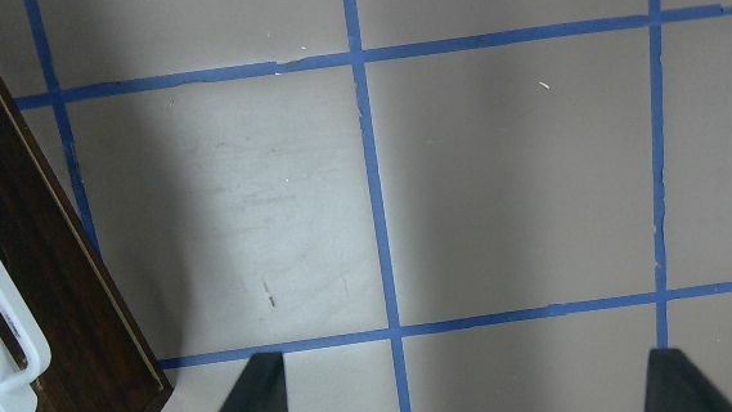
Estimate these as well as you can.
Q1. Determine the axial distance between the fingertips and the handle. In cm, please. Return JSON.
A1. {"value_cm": 16.8}

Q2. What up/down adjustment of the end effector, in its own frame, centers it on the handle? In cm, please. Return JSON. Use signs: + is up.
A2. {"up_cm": -10.6}

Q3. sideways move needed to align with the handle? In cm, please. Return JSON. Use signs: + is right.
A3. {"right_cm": -25.2}

